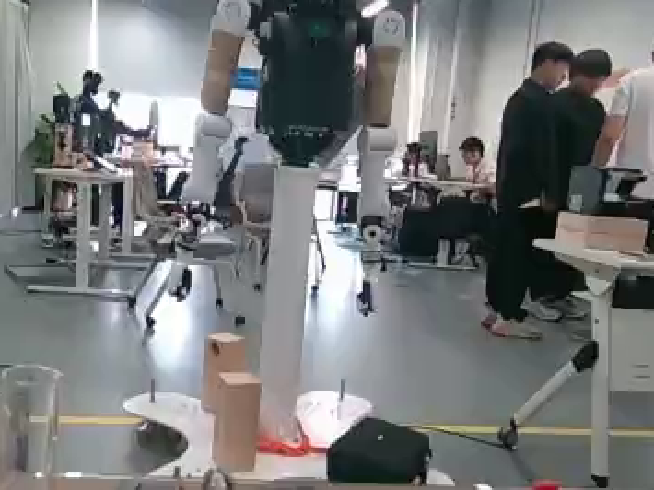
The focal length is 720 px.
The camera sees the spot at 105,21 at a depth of 7.1 metres.
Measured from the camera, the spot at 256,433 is 1.8 metres away.
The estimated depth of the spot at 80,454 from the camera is 2.1 metres.
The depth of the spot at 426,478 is 1.9 metres.
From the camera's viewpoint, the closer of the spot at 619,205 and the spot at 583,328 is the spot at 619,205.
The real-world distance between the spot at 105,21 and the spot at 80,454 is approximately 6.0 metres.
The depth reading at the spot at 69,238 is 6.0 metres.
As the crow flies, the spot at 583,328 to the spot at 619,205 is 2.6 metres.
